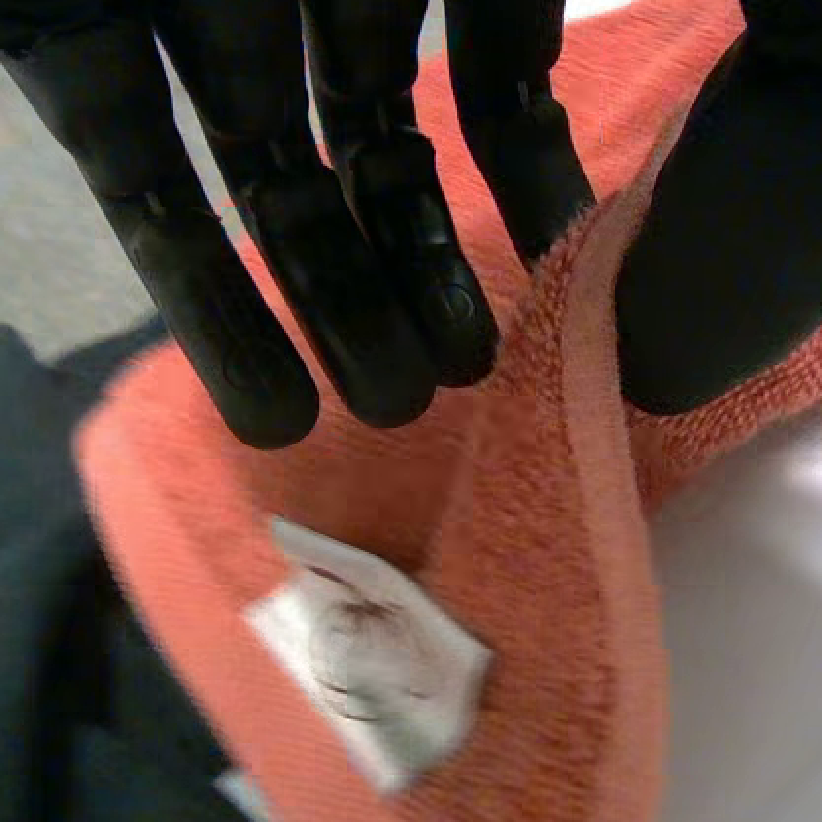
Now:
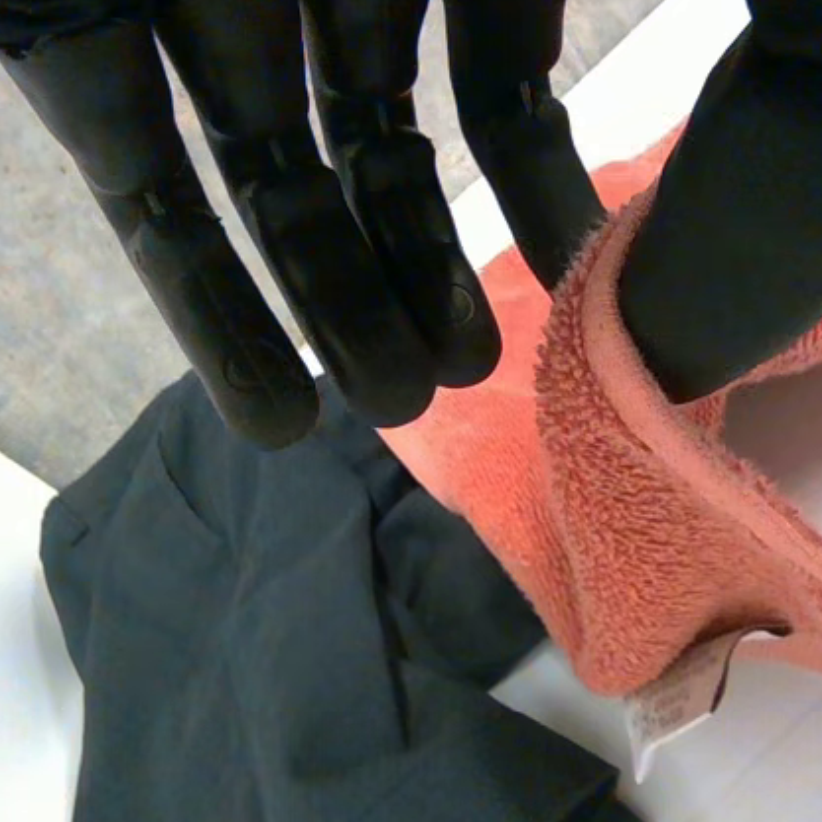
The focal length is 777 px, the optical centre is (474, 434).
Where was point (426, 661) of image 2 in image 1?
[138, 728]
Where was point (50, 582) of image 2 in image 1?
out of view
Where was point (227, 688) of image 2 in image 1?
out of view
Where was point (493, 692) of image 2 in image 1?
[235, 782]
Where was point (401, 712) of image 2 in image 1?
out of view
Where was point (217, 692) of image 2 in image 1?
out of view
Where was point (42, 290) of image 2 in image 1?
out of view
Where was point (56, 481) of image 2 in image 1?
out of view
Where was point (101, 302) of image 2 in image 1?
out of view
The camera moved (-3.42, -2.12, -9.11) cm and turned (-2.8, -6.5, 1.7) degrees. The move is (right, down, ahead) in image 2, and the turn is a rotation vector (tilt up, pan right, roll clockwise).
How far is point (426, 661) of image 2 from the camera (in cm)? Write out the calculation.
Match in image 1: (138, 728)
Lens distortion: small
With the camera's turn undone = (138, 728) rotated by (2.8, 6.5, -1.7) degrees = (250, 683)
Disparity in x = 250 − 426 = -176 px
Pixels from centre = 250 − 474 = -224 px
Depth = (focal length × move right − pixels from centre × move ahead) / disparity = (777 × (-3.42) − (-224) × (-9.11)) / (-176) = (-2657.34 − 2040.64) / (-176) = -4697.98 / (-176) = 26.7 cm
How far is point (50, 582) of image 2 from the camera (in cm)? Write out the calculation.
Match in image 1: out of view, so can't triangulate
Depth by eye ≈ 42.4 cm
